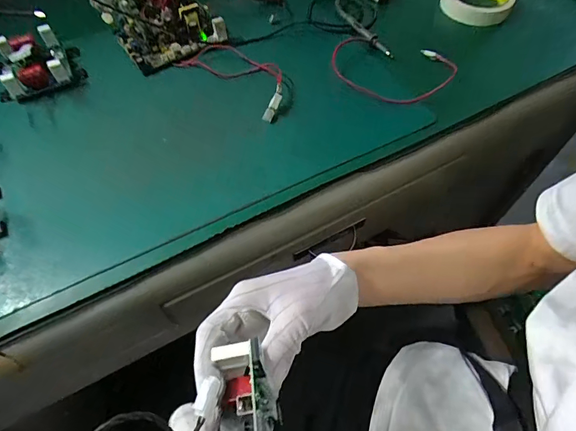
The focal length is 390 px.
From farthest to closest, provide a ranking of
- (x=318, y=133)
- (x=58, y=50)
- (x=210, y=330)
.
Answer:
(x=318, y=133) → (x=58, y=50) → (x=210, y=330)

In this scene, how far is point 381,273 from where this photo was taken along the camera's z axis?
1.156ft

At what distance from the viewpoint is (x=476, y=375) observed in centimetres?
41.1

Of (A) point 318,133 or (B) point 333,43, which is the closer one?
(B) point 333,43

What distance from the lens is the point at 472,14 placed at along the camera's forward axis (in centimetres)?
53.0

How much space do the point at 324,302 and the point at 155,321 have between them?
215 mm

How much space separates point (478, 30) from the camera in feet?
1.81

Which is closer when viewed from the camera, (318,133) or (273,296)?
(273,296)

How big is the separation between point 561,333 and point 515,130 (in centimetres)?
30.1

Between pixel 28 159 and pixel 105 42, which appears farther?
pixel 105 42

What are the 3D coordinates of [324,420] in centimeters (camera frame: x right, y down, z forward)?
(4.6, 25.3, 48.2)

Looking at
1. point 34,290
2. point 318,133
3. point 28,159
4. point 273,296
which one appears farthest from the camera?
point 318,133

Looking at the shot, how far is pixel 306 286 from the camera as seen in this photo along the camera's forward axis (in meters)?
0.30

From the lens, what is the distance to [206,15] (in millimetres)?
520

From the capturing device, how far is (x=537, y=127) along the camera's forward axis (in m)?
0.55

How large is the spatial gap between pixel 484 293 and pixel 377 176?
16.1cm

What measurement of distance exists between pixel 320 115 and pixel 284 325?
1.286 ft

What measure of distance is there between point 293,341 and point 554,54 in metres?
0.61

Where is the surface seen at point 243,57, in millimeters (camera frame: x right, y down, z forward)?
(-56, -202, 498)

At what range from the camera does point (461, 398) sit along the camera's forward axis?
402mm

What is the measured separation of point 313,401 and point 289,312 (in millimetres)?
278

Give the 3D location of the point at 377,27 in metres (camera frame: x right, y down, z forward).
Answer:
(0.157, -0.328, 0.677)

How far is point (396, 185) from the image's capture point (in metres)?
0.46
